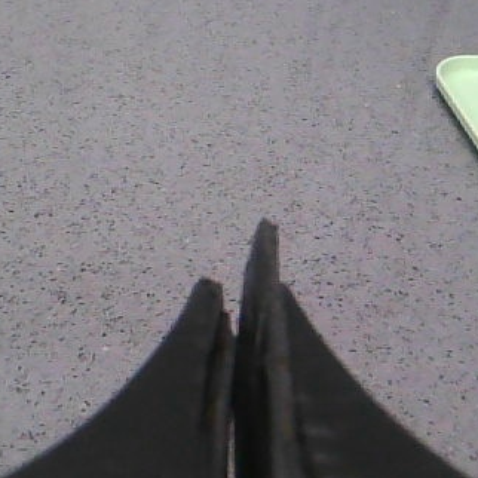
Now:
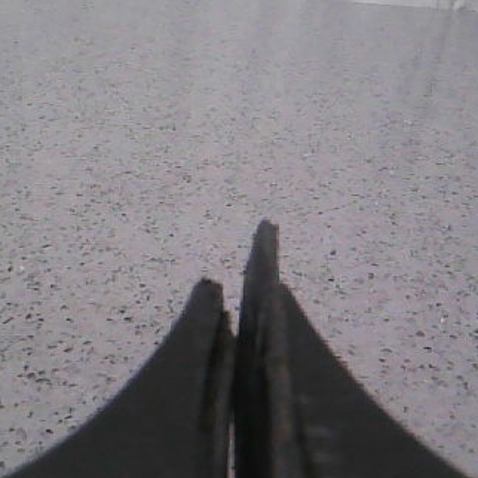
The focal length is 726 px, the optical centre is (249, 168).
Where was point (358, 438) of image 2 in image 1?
on the gripper
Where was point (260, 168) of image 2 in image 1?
[133, 268]
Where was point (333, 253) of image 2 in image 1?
hidden
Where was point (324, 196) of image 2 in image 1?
hidden
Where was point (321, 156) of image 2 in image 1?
[197, 240]
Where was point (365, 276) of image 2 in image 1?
hidden
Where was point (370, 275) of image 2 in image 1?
hidden
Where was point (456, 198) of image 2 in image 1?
[325, 291]
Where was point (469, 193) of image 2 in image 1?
[339, 282]
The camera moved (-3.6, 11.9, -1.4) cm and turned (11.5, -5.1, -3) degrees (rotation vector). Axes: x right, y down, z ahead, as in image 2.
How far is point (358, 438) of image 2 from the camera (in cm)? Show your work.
In image 1: it moves with the camera, so can't triangulate
Depth by eye: about 7.4 cm
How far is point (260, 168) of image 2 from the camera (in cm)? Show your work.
In image 1: (133, 268)
Lens distortion: small
With the camera's turn undone = (133, 268) rotated by (-11.5, 5.1, 3) degrees = (186, 416)
Parallax in y = 416 - 168 = 248 px
Pixels from centre = 416 - 168 = 248 px
Depth = (focal length * move down - pixels from centre * move ahead) / parallax = (726 * 11.9 - 248 * (-1.4)) / 248 = (8639.4 - (-347.2)) / 248 = 8986.6 / 248 = 36.2 cm
